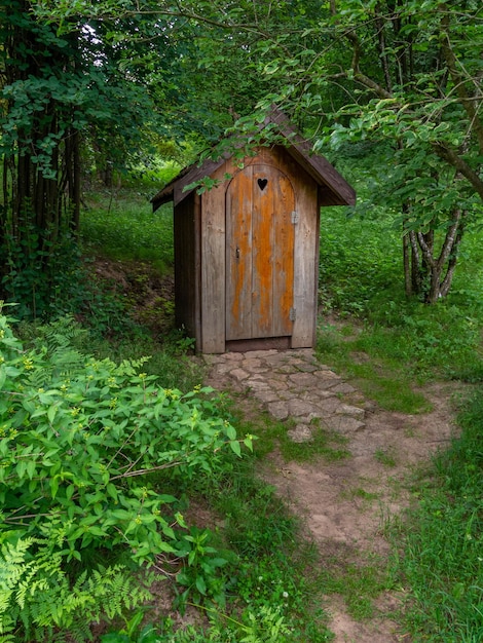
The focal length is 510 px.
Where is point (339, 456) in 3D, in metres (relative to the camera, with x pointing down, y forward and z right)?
(1.13, 4.26, 0.82)

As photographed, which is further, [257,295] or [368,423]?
[257,295]

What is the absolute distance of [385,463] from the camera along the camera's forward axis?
416cm

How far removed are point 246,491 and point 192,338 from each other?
3387 mm

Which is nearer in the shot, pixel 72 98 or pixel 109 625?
pixel 109 625

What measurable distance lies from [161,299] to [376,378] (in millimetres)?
4187

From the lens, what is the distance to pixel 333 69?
25.6ft

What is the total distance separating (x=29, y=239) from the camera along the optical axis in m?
5.53

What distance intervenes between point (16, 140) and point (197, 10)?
2.18 m

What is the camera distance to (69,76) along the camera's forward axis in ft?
16.0

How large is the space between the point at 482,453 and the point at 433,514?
81 centimetres

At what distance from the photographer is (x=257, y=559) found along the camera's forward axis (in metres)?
2.97

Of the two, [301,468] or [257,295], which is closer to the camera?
[301,468]

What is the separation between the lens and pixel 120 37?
4367mm

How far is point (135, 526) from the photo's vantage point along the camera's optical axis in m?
2.04

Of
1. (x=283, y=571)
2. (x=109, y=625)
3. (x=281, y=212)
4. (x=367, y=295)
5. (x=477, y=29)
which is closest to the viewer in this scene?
(x=109, y=625)

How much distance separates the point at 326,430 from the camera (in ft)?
15.3

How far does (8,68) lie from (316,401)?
4.91m

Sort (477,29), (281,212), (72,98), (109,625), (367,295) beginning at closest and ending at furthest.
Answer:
(109,625) < (477,29) < (72,98) < (281,212) < (367,295)

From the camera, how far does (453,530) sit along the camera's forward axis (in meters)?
3.15

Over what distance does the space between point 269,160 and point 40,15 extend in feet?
10.2

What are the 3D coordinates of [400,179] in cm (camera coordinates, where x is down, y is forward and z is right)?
(-128, 457, 143)

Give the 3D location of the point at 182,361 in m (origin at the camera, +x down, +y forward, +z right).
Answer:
(0.46, 5.91, -0.69)
